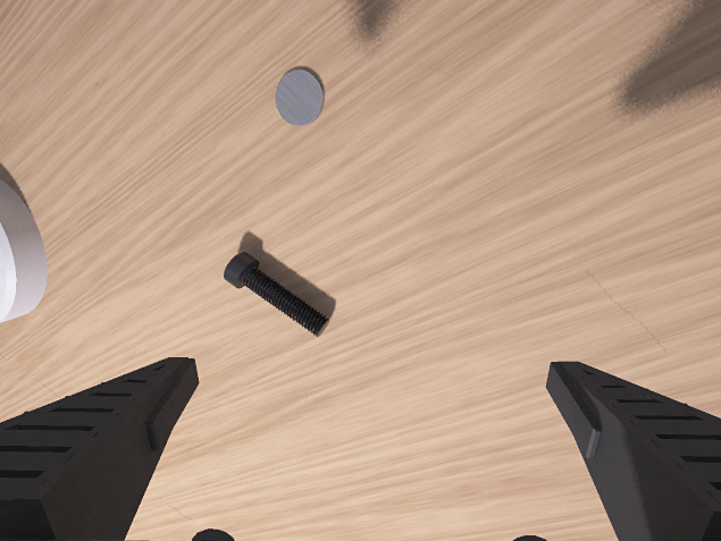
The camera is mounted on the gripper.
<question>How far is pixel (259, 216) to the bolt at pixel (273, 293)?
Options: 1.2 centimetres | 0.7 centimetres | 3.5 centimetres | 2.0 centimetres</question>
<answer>3.5 centimetres</answer>
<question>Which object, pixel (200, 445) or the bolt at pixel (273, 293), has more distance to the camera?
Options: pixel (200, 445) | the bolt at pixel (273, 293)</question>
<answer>pixel (200, 445)</answer>
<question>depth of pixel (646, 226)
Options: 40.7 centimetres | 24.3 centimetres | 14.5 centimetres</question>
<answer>14.5 centimetres</answer>
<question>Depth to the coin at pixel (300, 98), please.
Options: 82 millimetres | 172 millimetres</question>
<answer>172 millimetres</answer>
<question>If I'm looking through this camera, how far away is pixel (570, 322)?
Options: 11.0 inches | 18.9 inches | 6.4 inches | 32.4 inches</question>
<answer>6.4 inches</answer>
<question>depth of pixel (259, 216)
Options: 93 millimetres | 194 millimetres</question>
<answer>194 millimetres</answer>
